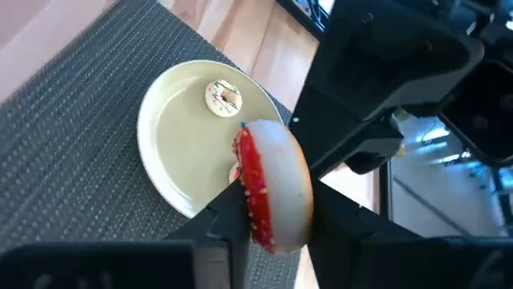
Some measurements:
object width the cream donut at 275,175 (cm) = 2.2
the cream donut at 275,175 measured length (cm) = 4.7
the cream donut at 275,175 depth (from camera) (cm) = 8.3
